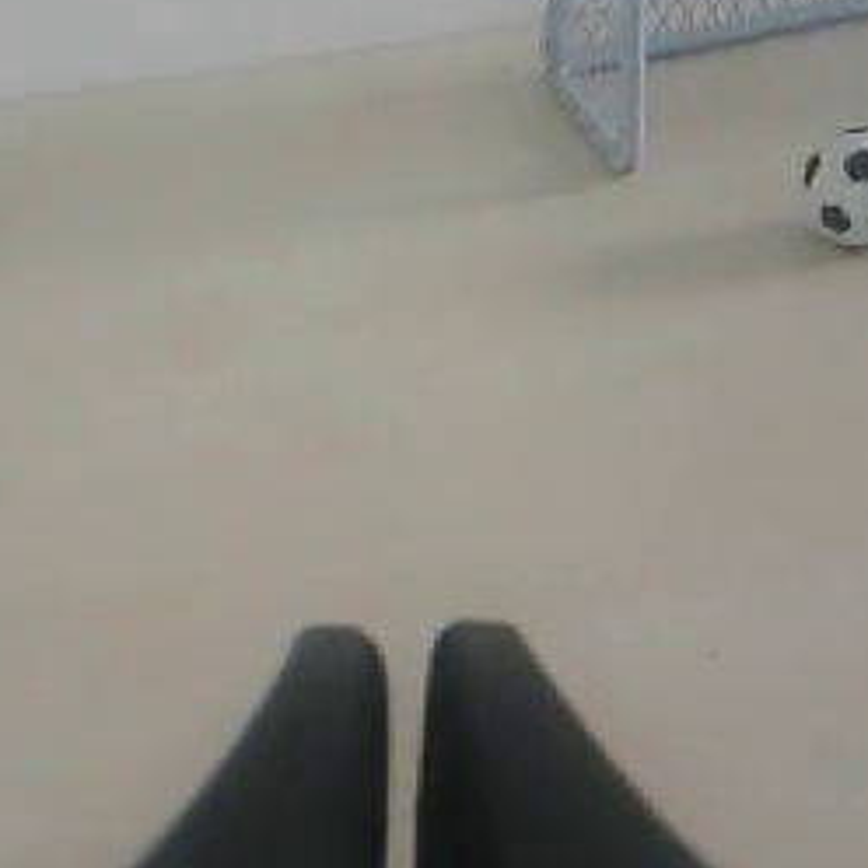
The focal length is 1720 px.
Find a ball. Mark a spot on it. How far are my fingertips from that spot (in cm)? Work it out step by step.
Where the fingertips would meet: at (433, 833), depth ~ 12.0 cm
Ball: at (862, 180), depth ~ 52.3 cm
Ahead = object depth - fingertip depth = 52.3 - 12.0 = 40.3 cm
Right of the fingertips ~ 13.6 cm
Down from the fingertips ~ -9.1 cm
Straight-line distance = sqrt(ahead**2 + right**2 + down**2) = sqrt(40.3**2 + 13.6**2 + (-9.1)**2) = 43.5 cm
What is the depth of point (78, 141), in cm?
64.5
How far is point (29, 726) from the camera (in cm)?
38.4
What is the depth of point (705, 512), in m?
0.428
